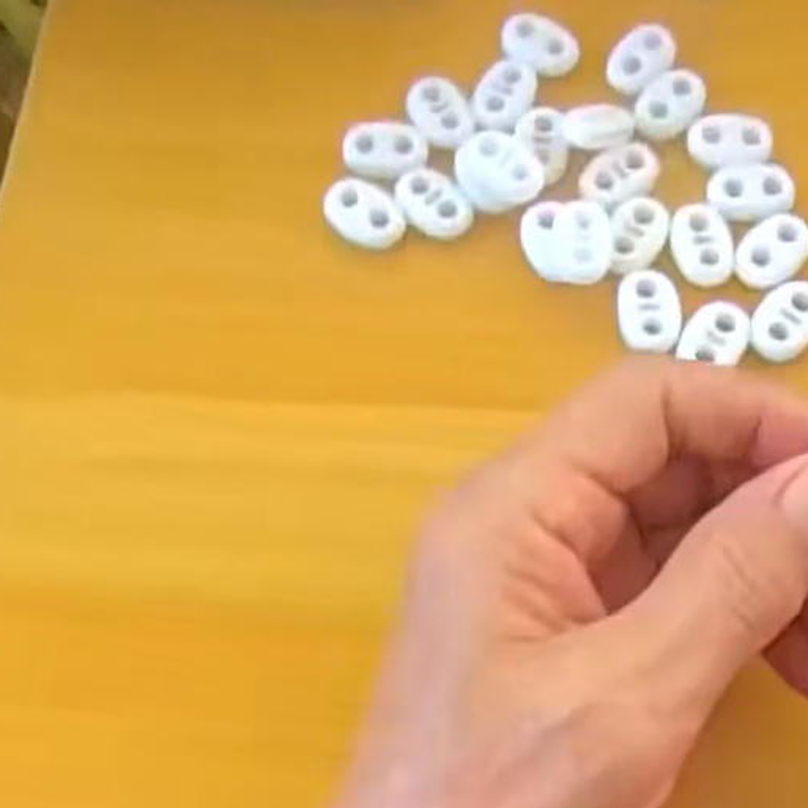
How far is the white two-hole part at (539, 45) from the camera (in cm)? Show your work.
Edges: (501, 24), (577, 63)
Physical span ≈ 2.3 cm
Span in the image = √((577 - 501)² + (63 - 24)²) = 85 px
Focal length ≈ 1160 px
Distance = focal length × physical span / span in the image = 1160 × 2.3 / 85 = 31.4 cm
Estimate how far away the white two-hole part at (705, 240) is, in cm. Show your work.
Edges: (701, 203), (701, 287)
Physical span ≈ 2.1 cm
Span in the image = 287 - 203 = 84 px
Distance = focal length × physical span / span in the image = 1160 × 2.1 / 84 = 29.0 cm
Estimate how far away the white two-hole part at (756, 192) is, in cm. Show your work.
Edges: (706, 198), (795, 190)
Physical span ≈ 2.3 cm
Span in the image = √((795 - 706)² + (198 - 190)²) = 89 px
Distance = focal length × physical span / span in the image = 1160 × 2.3 / 89 = 30.0 cm
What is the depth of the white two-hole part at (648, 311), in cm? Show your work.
Edges: (648, 269), (648, 352)
Physical span ≈ 2.1 cm
Span in the image = 352 - 269 = 83 px
Distance = focal length × physical span / span in the image = 1160 × 2.1 / 83 = 29.3 cm
